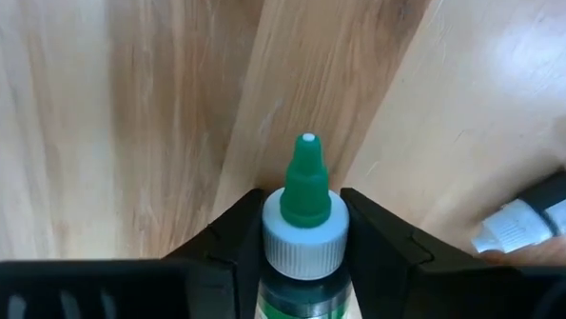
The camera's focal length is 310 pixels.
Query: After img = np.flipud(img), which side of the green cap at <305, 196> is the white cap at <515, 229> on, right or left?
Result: right
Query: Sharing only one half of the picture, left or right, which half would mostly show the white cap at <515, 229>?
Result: right
